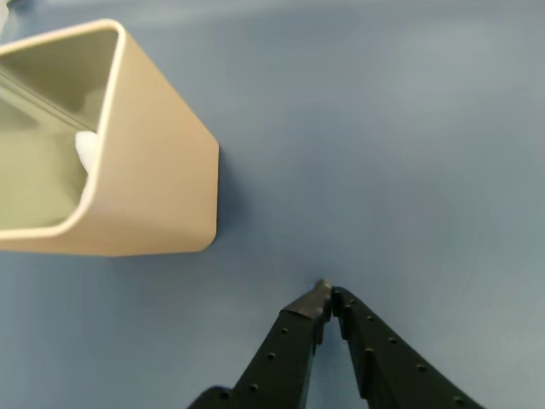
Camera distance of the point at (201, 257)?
Roughly 0.189m.
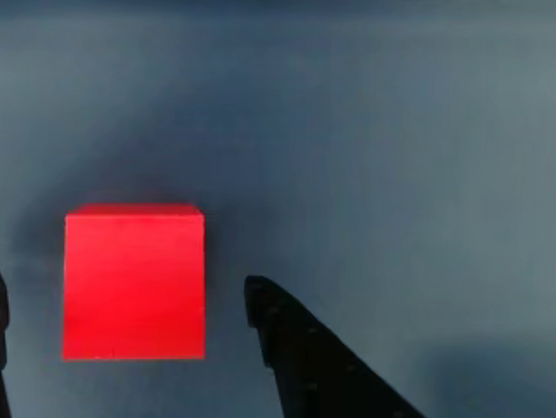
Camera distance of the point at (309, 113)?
Roughly 0.195m.
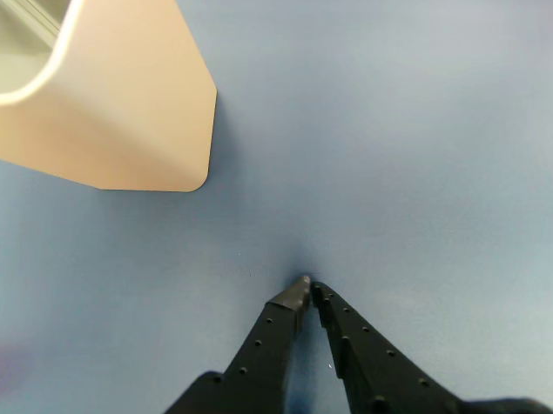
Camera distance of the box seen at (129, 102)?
Roughly 0.100m.
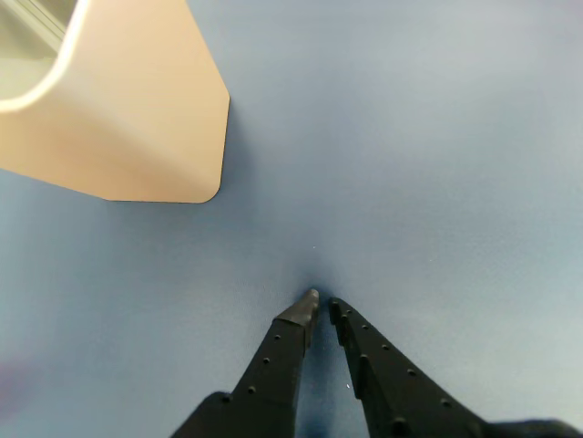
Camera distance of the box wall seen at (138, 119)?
Roughly 0.102m.
